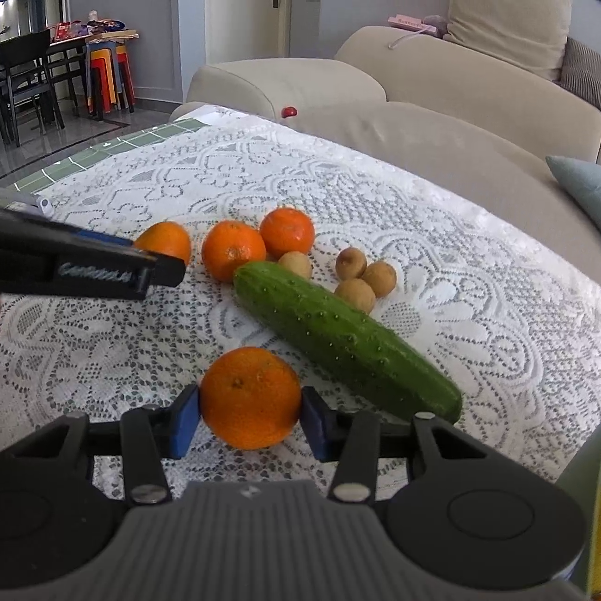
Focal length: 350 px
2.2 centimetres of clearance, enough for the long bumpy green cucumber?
no
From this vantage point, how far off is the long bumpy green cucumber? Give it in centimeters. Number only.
17.9
